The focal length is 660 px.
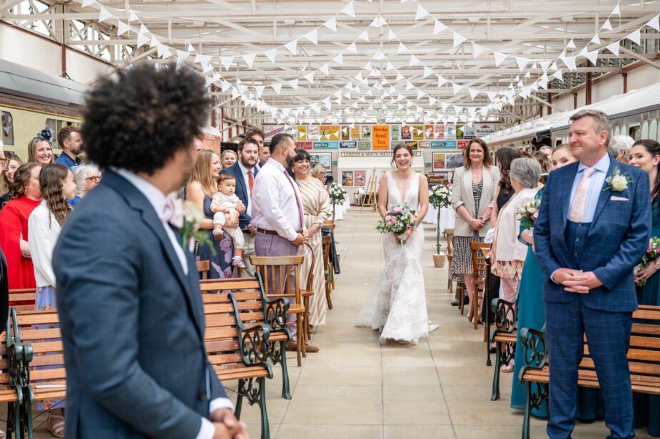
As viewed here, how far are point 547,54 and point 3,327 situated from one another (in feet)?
66.2

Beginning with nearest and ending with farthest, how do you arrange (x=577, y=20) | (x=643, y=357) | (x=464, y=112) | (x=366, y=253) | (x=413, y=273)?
(x=643, y=357) < (x=413, y=273) < (x=366, y=253) < (x=577, y=20) < (x=464, y=112)

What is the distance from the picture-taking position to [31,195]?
4668mm

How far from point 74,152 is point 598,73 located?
75.5 ft

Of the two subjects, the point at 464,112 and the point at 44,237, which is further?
the point at 464,112

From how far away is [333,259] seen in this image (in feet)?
30.3

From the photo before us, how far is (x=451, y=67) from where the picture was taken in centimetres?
2257

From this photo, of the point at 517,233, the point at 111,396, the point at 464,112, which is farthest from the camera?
the point at 464,112

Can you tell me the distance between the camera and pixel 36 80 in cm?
920

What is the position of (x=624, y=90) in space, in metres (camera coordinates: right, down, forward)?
(9.62, -4.21, 21.61)

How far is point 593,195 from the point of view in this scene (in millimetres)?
3377

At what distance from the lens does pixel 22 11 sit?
1525cm

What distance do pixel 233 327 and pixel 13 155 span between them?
3.70 meters

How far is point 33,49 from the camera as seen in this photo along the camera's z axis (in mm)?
15332

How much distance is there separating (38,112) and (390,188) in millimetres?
5225

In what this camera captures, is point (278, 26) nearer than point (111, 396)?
No

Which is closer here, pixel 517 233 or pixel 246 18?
pixel 517 233

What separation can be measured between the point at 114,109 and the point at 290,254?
4686 mm

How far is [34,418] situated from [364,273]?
7.03 meters

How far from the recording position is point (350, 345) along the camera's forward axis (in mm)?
6207

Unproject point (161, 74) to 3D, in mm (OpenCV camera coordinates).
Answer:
(-372, -320, 1472)

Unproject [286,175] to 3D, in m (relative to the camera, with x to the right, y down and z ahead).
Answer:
(-0.39, -0.39, 5.88)

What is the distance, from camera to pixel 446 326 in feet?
22.7
